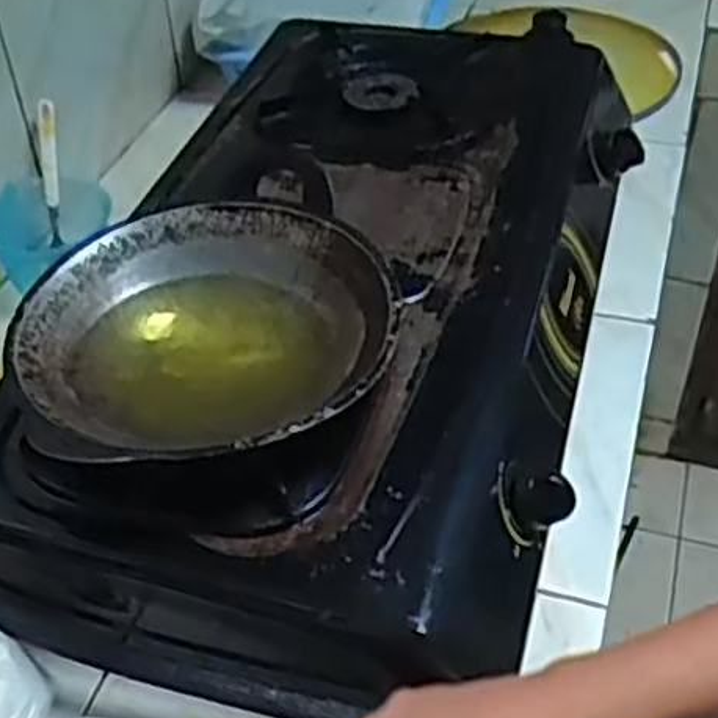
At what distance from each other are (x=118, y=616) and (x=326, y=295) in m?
0.246

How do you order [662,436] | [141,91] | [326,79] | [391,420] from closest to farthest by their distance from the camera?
[391,420] → [326,79] → [141,91] → [662,436]

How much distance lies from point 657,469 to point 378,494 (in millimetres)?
1240

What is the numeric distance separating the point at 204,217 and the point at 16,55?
1.057ft

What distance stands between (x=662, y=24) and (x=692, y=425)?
696mm

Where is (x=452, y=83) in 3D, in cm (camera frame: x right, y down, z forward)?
(8.9, -26.2, 97.0)

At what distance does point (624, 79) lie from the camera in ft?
3.786

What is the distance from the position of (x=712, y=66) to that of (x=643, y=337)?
0.574 metres

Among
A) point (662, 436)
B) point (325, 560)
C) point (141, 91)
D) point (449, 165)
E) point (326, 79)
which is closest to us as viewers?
point (325, 560)

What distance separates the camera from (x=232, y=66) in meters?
1.126

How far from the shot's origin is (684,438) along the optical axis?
5.616 ft

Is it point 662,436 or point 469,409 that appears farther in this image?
point 662,436

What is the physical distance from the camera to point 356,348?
2.052 feet

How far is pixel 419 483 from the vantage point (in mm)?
614

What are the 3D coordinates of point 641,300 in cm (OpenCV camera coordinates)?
(24.5, -5.1, 88.9)

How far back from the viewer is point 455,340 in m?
0.699

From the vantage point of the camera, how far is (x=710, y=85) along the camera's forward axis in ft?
4.243

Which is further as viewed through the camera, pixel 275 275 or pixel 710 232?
pixel 710 232

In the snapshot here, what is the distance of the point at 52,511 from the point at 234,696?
15.3 centimetres

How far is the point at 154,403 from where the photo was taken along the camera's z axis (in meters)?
0.618

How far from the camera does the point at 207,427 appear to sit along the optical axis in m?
0.599

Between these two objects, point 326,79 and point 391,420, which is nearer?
point 391,420

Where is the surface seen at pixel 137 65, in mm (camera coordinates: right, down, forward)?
(-239, -317, 1080)
